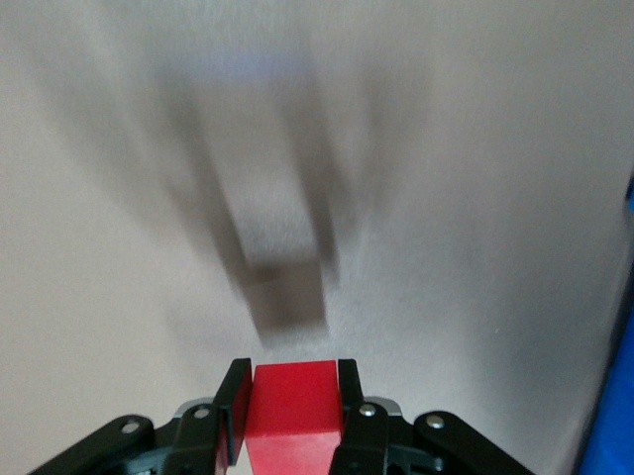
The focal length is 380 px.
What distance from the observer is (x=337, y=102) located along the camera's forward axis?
14.8cm

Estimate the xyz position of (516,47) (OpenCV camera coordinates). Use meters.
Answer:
(0.076, -0.074, 0.146)

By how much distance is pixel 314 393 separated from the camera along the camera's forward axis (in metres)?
0.144

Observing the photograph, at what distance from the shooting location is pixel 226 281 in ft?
0.587

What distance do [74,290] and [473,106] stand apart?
191 mm

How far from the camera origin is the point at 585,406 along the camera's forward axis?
0.814ft

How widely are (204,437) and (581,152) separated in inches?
7.30

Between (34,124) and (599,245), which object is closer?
(34,124)

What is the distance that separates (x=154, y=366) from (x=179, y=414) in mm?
83

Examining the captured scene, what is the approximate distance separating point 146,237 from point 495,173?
0.156 m

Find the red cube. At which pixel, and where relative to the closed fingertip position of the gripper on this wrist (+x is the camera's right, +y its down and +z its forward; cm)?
(293,411), offset (0.2, 0.2, -2.7)

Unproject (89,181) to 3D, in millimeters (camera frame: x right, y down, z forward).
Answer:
(-92, -23, 152)

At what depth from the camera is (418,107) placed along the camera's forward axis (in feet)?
0.499

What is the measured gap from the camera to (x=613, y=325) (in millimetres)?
217

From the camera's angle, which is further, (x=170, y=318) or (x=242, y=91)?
(x=170, y=318)

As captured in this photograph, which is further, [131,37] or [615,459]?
[615,459]

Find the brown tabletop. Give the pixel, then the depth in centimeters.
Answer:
(475, 198), 17.3 centimeters

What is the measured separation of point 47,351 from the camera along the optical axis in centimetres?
18.7

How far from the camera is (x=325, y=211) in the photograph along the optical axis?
0.552 ft
